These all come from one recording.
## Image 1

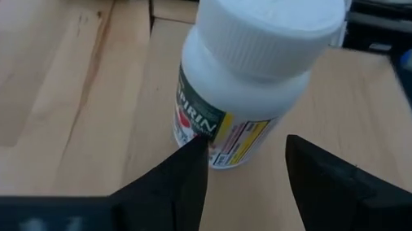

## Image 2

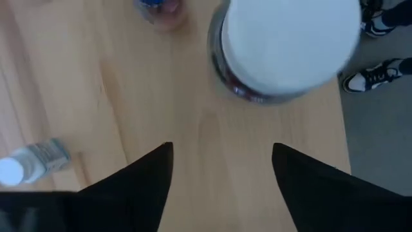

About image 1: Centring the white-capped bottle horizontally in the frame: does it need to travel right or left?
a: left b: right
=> a
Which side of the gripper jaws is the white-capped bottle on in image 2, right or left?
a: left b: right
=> a
